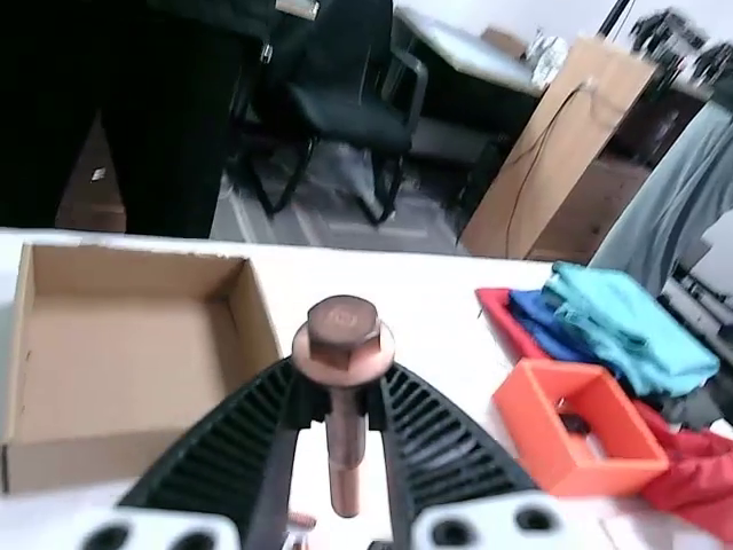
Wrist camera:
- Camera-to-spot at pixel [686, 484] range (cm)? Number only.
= 40.8
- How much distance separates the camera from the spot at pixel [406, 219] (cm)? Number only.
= 211.8
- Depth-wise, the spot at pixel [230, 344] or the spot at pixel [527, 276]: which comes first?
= spot at pixel [230, 344]
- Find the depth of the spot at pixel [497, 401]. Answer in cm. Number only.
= 47.7
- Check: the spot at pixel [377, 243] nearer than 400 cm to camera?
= yes
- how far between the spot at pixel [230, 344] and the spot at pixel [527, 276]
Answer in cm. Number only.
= 43.5
